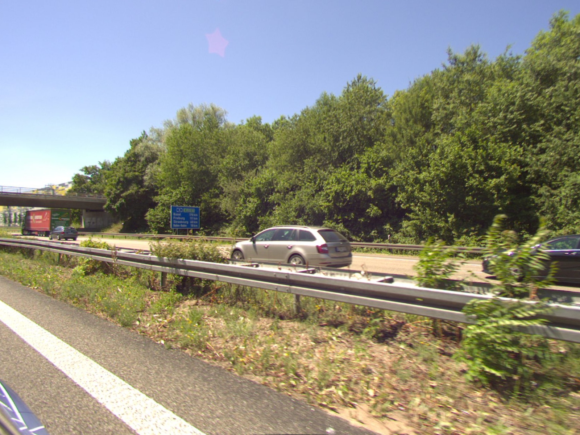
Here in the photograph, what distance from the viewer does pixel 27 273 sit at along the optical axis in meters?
10.3

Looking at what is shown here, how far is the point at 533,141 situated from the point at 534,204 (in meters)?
5.07

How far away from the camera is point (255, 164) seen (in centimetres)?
4609

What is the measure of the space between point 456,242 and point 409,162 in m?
25.9

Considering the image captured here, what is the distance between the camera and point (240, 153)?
4606 cm

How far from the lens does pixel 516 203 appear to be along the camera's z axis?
23221 mm

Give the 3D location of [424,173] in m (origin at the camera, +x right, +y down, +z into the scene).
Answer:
(10.07, -3.24, 26.94)

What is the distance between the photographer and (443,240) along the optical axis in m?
4.05

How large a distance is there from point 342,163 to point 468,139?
34.9 ft

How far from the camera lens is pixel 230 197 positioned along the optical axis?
43.2 meters

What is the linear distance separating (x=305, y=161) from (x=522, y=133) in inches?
711

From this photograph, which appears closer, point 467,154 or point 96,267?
point 96,267

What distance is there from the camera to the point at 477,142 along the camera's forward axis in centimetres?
2550

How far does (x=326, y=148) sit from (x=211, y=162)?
61.3 ft

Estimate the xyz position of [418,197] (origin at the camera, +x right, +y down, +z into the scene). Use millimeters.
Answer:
(9398, -1415, 26320)

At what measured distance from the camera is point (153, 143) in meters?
67.3

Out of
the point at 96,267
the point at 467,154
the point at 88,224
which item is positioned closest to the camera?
the point at 96,267

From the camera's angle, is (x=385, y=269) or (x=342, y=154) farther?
(x=342, y=154)

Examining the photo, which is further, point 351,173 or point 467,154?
point 351,173

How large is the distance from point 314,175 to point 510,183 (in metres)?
17.4

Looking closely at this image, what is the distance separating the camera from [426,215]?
25064mm

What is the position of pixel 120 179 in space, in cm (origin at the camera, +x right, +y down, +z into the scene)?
(-2933, -640, 6321)

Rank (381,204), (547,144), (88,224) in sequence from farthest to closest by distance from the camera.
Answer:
1. (88,224)
2. (381,204)
3. (547,144)
